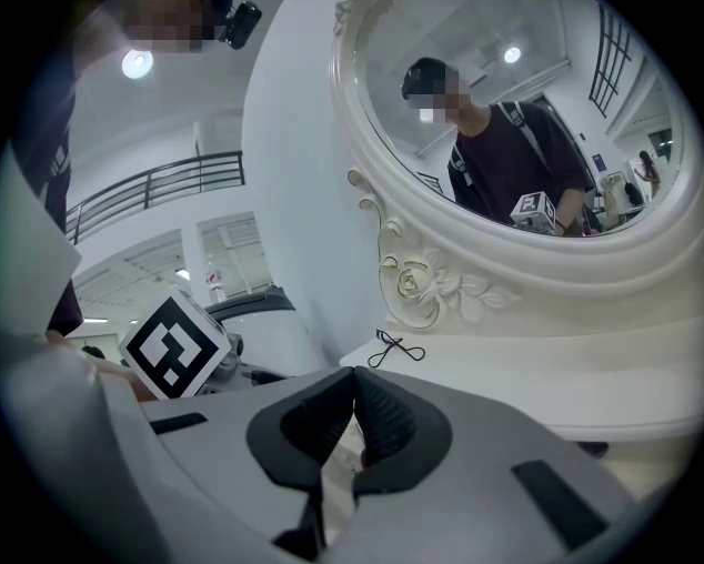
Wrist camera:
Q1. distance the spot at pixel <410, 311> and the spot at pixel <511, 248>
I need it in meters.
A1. 0.186 meters

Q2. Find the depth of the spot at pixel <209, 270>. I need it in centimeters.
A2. 58.7 centimeters

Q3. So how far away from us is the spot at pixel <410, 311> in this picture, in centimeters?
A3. 28.3 centimeters

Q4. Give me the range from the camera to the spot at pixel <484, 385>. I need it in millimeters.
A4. 118 millimeters

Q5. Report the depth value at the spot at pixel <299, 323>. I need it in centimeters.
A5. 63.8 centimeters

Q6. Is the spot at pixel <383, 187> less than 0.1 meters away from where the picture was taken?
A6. no

